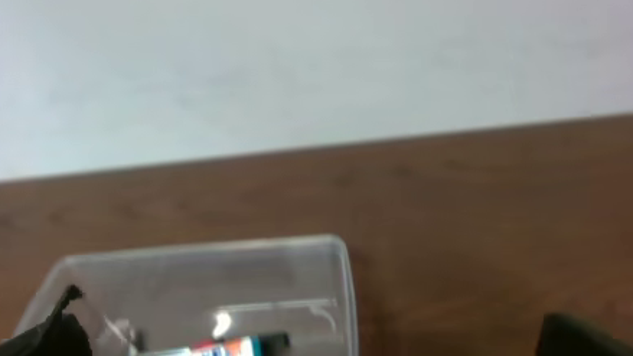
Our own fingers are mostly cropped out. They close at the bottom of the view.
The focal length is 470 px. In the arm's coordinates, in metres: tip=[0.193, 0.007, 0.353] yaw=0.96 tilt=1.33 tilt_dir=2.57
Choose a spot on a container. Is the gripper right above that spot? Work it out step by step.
Container: pixel (273, 283)
Going straight down, the gripper lands: below the image
Error right in the image ≈ -0.090 m
Error up in the image ≈ 0.282 m
Image right, in the arm's axes = (cos(yaw), sin(yaw)) = (cos(0.96), sin(0.96)) = (0.574, 0.819)
Image up, in the arm's axes = (-sin(yaw), cos(yaw)) = (-0.819, 0.574)
Move = error right × image right + error up × image up = -0.090 × (0.574, 0.819) + 0.282 × (-0.819, 0.574) = (-0.283, 0.088) m
Goal = tip + move = (0.193, 0.007) + (-0.283, 0.088) = (-0.090, 0.095) m
Length of the move = √((-0.283)² + 0.088²) = 0.296 m
Lined up (within 0.02 m)? 0.296 ≥ 0.02, so no
